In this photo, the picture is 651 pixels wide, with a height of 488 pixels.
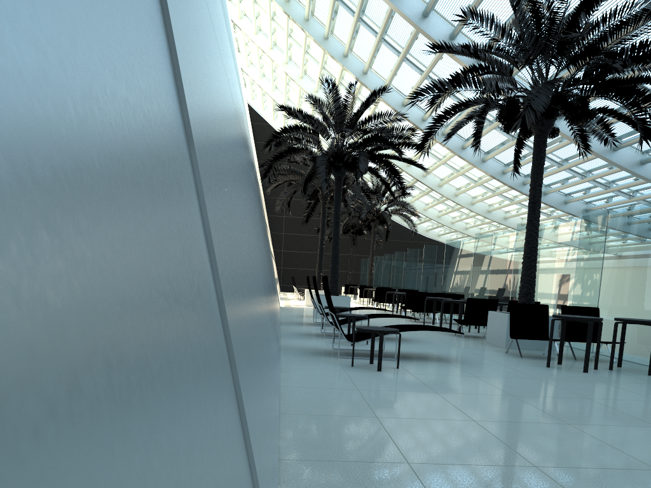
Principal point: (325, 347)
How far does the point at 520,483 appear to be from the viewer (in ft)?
10.4

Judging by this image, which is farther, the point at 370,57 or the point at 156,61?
the point at 370,57

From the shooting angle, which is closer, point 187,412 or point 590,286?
point 187,412

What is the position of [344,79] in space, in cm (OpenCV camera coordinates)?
(82, -1166, 2416)

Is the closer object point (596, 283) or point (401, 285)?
point (596, 283)

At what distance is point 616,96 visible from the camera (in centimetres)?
947

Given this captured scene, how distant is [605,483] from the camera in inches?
129

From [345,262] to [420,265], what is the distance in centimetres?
1727

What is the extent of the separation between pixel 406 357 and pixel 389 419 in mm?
3940

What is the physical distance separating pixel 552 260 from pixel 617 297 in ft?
8.64

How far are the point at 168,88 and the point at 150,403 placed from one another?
3.72ft

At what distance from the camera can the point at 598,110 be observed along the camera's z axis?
34.3 ft

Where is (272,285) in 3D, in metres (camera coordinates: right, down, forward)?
(-1.11, -1.28, 11.57)

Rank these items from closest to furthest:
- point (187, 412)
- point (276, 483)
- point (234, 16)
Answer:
point (187, 412) → point (276, 483) → point (234, 16)

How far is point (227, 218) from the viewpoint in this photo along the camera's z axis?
103 inches

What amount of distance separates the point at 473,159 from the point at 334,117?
9324 millimetres

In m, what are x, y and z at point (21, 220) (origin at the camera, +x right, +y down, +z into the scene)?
(-0.27, -0.11, 0.50)

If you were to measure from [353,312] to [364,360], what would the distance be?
453 inches

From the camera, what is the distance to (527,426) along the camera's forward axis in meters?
4.55

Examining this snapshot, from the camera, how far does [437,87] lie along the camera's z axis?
1021 centimetres

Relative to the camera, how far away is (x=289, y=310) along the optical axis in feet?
61.1

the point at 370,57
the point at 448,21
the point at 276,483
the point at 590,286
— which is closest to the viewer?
the point at 276,483

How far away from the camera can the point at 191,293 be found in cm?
135
